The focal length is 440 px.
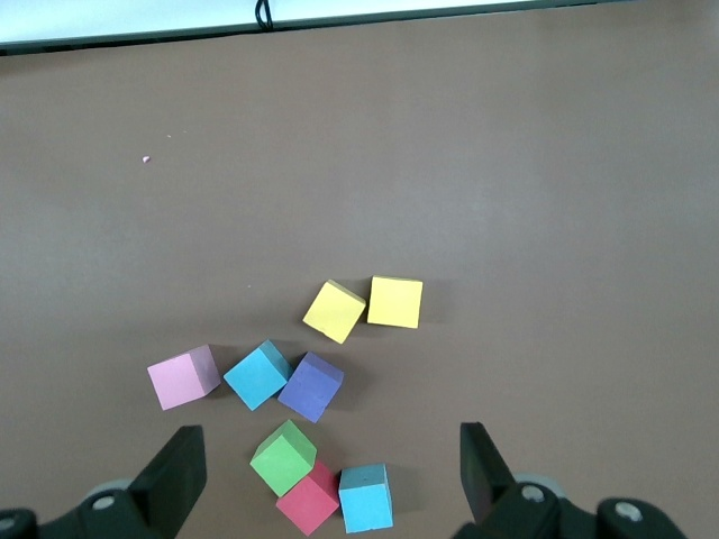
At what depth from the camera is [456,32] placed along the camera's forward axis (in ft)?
1.955

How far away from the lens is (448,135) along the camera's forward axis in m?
0.600

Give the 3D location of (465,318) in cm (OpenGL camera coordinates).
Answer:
(14.4, -6.6, -60.6)

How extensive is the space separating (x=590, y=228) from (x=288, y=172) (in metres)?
0.426

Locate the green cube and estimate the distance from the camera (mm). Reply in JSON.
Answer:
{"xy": [281, 457], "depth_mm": 560}

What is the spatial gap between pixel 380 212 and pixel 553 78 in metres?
0.302

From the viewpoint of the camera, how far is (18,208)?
61.8cm

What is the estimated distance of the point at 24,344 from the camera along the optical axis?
0.622m

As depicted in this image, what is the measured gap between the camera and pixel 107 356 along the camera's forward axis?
0.621 meters

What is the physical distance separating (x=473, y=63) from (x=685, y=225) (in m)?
0.368

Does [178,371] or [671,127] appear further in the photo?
[671,127]

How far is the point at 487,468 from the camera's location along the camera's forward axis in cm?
11.8

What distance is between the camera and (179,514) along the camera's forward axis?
0.420 ft

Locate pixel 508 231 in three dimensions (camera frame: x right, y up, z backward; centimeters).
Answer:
(20.2, 5.5, -60.1)

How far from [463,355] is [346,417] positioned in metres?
0.187

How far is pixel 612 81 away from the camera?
23.28 inches

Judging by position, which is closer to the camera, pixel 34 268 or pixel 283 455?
pixel 283 455
